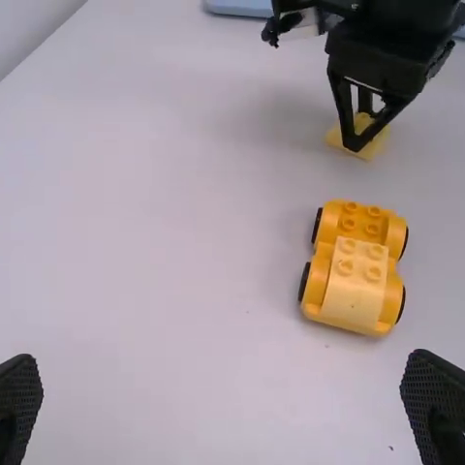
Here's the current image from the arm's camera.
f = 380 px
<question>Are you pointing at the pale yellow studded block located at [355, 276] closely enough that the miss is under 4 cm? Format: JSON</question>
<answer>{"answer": false}</answer>
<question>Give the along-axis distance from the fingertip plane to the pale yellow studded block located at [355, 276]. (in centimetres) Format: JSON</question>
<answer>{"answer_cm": 11.7}</answer>
